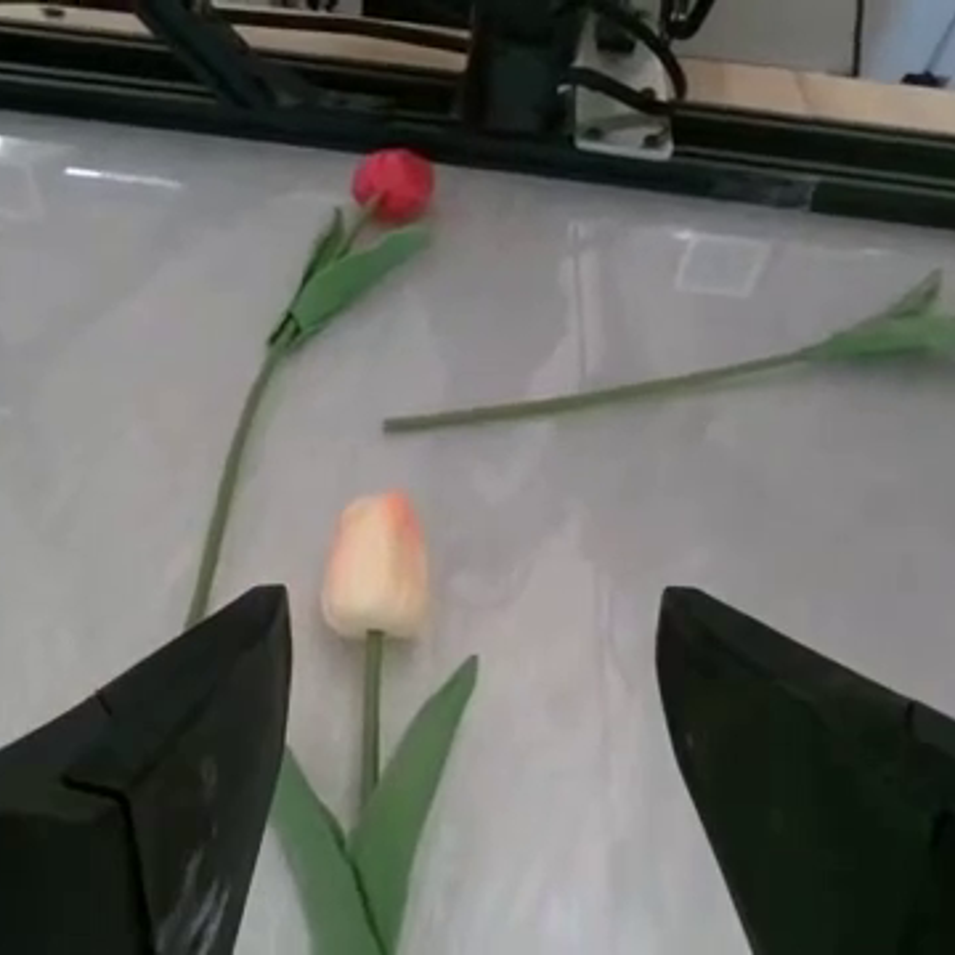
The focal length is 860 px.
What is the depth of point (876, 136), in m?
0.476
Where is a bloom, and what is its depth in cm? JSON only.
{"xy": [378, 561], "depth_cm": 25.5}
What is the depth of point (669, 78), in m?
0.475
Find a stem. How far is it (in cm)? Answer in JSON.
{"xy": [574, 401], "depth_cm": 34.4}
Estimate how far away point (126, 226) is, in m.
0.407
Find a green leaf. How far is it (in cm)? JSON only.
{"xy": [396, 813], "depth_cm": 22.3}
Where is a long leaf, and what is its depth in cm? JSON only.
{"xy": [348, 277], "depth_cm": 37.4}
